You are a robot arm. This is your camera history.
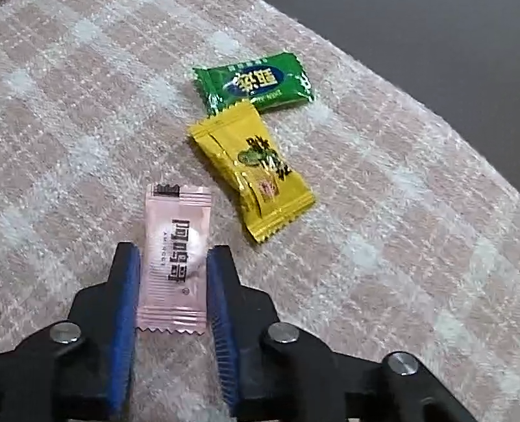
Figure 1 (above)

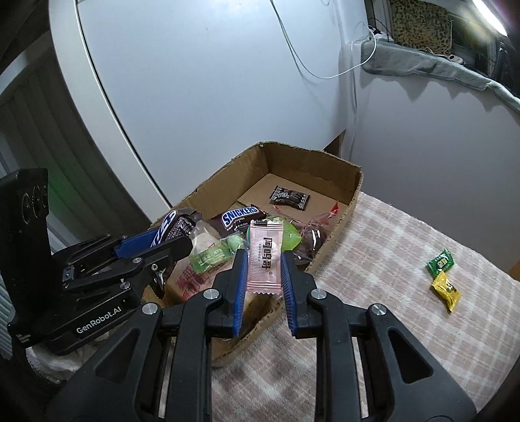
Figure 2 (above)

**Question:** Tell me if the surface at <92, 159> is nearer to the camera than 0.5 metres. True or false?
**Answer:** true

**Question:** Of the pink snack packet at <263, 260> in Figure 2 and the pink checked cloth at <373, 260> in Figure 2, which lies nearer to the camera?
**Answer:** pink snack packet

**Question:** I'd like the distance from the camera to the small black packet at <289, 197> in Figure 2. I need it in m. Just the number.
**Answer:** 0.266

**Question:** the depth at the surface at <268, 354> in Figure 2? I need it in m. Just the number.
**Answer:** 0.152

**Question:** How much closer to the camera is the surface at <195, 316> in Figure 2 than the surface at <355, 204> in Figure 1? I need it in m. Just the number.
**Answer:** 0.084

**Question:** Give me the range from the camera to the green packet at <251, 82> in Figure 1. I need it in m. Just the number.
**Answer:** 0.149

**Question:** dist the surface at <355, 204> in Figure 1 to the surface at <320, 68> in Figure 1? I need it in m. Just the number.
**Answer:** 0.062

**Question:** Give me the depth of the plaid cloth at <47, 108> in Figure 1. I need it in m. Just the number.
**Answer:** 0.135

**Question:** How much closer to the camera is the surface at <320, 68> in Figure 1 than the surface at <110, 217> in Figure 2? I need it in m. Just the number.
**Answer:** 0.164

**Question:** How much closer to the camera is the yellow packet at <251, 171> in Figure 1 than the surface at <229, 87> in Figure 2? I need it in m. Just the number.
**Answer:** 0.149

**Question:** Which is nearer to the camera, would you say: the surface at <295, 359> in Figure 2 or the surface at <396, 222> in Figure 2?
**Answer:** surface at <295, 359> in Figure 2

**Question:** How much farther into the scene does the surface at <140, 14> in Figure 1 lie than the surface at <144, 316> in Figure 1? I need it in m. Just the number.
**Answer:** 0.040

